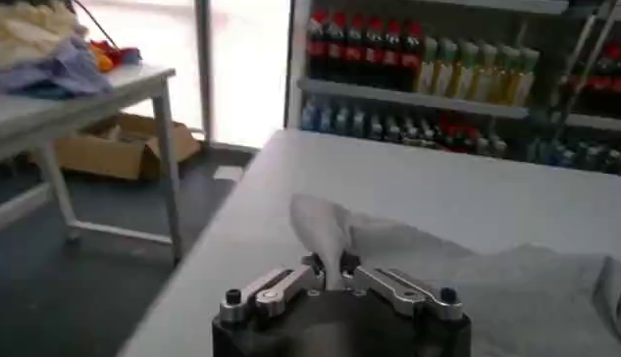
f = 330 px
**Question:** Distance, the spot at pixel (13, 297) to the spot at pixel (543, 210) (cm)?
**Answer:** About 153.6 cm.

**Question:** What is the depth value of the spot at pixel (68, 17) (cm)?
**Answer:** About 79.8 cm.

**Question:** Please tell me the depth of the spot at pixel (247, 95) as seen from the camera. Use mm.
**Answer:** About 2015 mm.

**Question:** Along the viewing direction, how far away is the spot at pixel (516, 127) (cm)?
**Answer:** About 129.8 cm.

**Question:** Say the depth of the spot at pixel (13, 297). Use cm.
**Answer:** About 110.3 cm.

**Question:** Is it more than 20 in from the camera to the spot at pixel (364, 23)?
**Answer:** Yes.

